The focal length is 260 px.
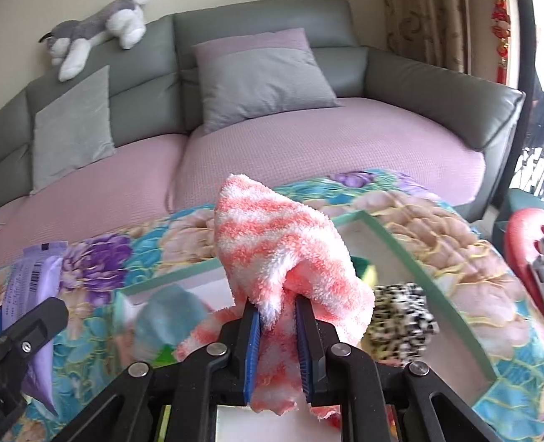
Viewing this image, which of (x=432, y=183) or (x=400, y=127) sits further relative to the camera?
(x=400, y=127)

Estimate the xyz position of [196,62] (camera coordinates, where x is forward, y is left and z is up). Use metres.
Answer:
(0.746, 0.262, 0.553)

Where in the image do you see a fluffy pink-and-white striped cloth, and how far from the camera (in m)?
(274, 247), 0.104 m

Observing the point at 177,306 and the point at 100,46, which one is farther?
the point at 100,46

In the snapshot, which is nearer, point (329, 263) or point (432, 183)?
point (329, 263)

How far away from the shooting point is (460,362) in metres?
0.15

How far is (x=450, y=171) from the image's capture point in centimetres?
50.0

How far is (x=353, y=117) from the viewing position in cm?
62.3

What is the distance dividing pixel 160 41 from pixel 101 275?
942mm

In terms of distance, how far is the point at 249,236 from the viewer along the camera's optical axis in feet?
0.39

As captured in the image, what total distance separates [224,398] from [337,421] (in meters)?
0.12

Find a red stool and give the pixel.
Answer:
(519,239)

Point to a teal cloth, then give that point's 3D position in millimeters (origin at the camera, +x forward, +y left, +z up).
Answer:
(170,318), at (186, 82, -78)

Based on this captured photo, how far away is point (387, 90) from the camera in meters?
0.79

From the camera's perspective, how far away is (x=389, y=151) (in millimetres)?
482

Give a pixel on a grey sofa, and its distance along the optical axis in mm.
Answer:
(254, 21), 786 mm

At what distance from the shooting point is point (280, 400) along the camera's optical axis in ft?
0.33

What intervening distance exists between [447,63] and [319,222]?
114.1 cm

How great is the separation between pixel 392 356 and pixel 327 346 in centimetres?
11.8

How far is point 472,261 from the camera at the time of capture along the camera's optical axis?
0.718ft

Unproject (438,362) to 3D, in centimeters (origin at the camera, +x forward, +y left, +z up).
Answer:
(15.7, -14.0, -11.6)
